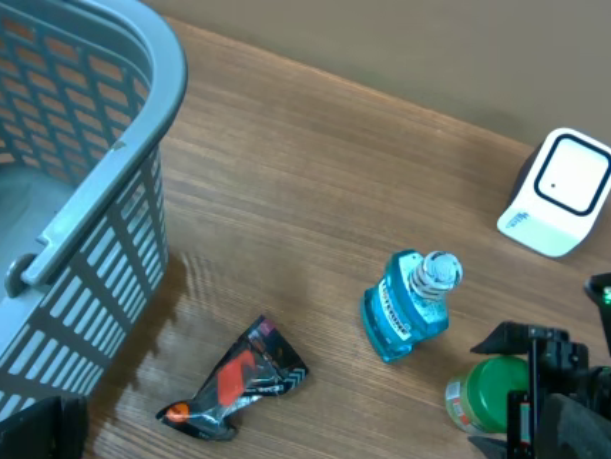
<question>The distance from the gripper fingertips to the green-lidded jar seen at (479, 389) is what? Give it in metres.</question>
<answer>Around 0.359 meters to the green-lidded jar seen at (479, 389).</answer>
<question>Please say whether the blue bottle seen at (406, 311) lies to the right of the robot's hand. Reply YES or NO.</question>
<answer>YES</answer>
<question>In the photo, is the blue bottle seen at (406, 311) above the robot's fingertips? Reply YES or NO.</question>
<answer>YES.</answer>
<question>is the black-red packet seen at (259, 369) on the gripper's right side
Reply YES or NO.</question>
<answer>NO</answer>
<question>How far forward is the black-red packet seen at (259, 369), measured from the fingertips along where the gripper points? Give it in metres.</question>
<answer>0.289 meters or so.</answer>
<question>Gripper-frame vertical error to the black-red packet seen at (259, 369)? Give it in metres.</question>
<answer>The up/down move of the end effector in its own frame that lines it up with the black-red packet seen at (259, 369) is 0.227 meters down.</answer>
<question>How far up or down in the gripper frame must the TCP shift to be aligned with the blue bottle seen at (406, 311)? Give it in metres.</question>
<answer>The TCP, moving up or down in the gripper's own frame to center on the blue bottle seen at (406, 311), needs to go 0.139 meters down.</answer>
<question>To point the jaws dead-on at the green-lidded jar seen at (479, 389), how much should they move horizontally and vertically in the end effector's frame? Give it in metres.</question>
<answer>Aligning the claw with the green-lidded jar seen at (479, 389) in the gripper frame takes 0.153 meters to the right and 0.213 meters down.</answer>
